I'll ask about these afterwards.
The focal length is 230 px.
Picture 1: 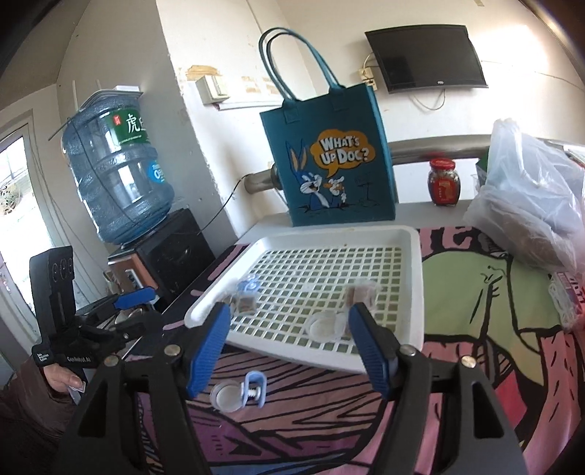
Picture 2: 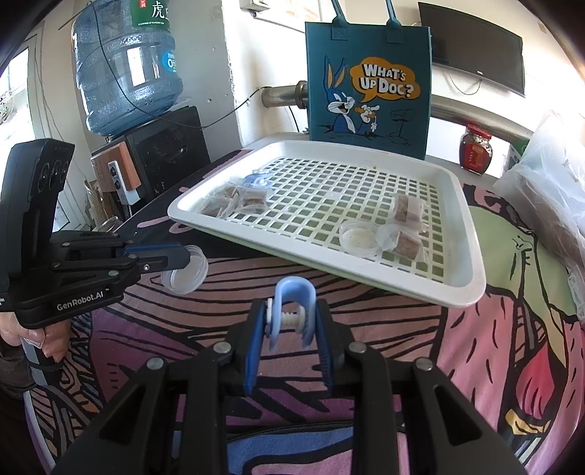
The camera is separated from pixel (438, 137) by 107.3 cm.
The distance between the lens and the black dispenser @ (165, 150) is 40.5 cm.
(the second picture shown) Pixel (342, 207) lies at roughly 23.9 cm from the camera.
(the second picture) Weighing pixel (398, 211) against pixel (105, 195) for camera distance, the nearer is pixel (398, 211).
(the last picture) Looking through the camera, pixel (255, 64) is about 44.4 cm away.
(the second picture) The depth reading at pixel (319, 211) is 23.7 cm.
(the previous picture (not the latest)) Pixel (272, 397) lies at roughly 19.8 cm from the camera.
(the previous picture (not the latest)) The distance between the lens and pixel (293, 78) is 102.6 cm.
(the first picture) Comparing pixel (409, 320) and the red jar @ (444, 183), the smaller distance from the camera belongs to pixel (409, 320).
